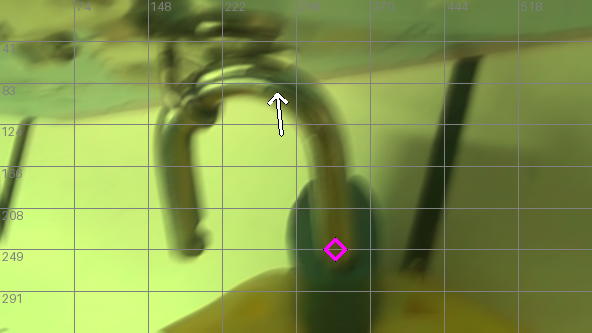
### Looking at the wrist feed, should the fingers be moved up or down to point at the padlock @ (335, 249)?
Up

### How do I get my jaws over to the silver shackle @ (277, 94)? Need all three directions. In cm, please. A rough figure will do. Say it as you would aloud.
Left by one centimetre, up by four centimetres, back by one centimetre

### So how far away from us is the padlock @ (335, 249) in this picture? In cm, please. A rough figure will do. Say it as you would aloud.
Eight centimetres

